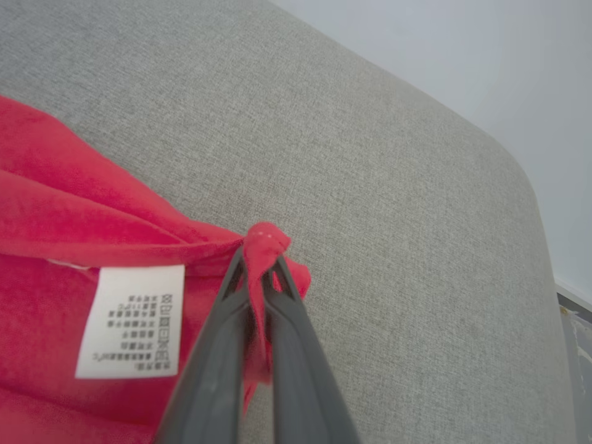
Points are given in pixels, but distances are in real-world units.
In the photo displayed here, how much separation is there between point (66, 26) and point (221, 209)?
0.468ft

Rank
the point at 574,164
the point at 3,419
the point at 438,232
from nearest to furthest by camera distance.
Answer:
the point at 3,419 < the point at 438,232 < the point at 574,164

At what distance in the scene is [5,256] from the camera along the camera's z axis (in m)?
0.101

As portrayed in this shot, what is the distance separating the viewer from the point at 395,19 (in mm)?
419

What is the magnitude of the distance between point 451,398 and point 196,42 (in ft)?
0.877

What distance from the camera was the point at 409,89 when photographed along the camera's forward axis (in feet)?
1.006

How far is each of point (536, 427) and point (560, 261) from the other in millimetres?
643

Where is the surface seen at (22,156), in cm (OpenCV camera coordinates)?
(-11.0, -2.7, 11.2)

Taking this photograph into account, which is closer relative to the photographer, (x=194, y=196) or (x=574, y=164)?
(x=194, y=196)

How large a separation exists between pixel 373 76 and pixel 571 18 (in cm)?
29.1

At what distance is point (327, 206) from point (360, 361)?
8.7 cm

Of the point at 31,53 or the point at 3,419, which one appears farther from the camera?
the point at 31,53

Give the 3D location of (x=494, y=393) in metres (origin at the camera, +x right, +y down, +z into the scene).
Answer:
(0.121, 0.104, 0.182)

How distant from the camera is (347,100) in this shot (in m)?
0.246

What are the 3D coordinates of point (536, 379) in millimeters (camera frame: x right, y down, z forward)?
(163, 107, 205)

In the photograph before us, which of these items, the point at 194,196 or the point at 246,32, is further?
the point at 246,32

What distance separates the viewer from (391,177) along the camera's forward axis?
0.732 ft

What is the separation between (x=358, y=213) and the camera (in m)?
0.192

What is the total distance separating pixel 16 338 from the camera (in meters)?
0.093

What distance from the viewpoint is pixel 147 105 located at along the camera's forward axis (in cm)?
16.2

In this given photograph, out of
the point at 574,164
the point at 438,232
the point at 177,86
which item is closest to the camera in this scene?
the point at 177,86

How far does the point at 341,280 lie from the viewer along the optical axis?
6.51 inches

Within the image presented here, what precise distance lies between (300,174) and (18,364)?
0.516 ft
